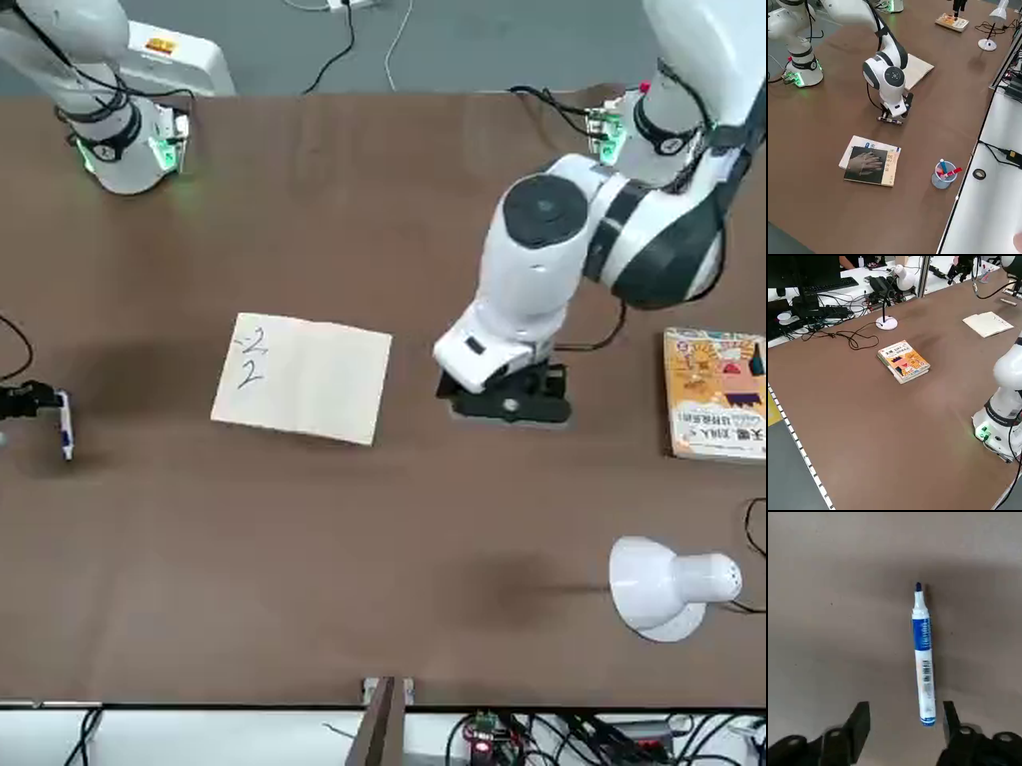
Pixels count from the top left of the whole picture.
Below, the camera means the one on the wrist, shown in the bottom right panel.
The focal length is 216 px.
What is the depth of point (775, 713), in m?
0.299
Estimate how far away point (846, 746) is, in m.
0.099
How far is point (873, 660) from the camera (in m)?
0.223
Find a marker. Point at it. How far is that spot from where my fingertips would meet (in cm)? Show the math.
Where the fingertips would meet: pixel (907, 709), depth ≈ 15.6 cm
Marker: pixel (922, 655), depth ≈ 19.1 cm
Forward = object depth - fingertip depth = 19.1 - 15.6 = 3.5 cm
Right of the fingertips ≈ 1.2 cm
Down from the fingertips ≈ -3.5 cm
Distance = sqrt(forward^2 + right^2 + down^2) = sqrt(3.5^2 + 1.2^2 + (-3.5)^2) = 5.1 cm
